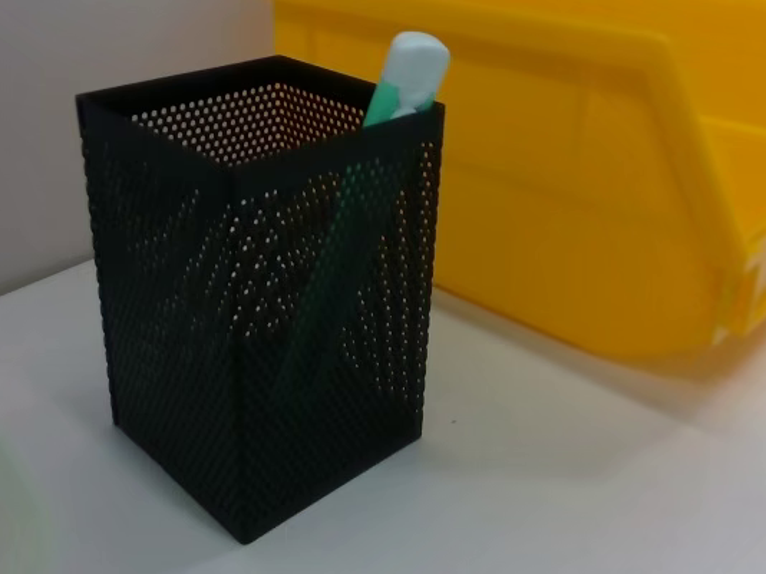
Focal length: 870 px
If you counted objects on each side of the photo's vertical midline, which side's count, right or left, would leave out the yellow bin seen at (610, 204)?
Left
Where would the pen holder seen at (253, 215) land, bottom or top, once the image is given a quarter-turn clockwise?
Top
